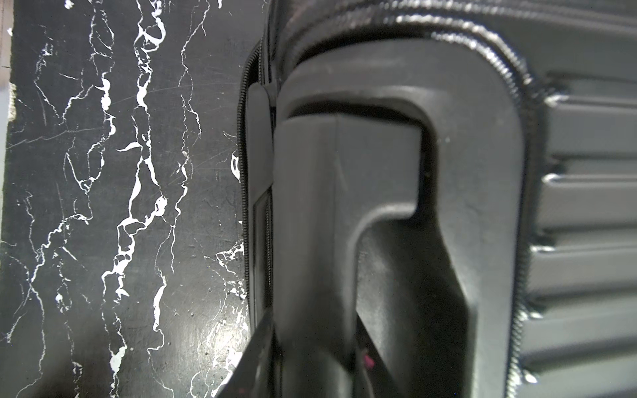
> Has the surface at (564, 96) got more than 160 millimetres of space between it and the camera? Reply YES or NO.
NO
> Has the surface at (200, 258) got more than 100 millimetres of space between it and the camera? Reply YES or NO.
YES
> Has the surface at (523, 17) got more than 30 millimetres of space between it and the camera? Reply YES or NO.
YES
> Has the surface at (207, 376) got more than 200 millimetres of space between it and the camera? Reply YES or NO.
YES
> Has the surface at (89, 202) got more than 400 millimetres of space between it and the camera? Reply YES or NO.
NO
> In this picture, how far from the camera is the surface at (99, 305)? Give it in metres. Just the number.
0.236
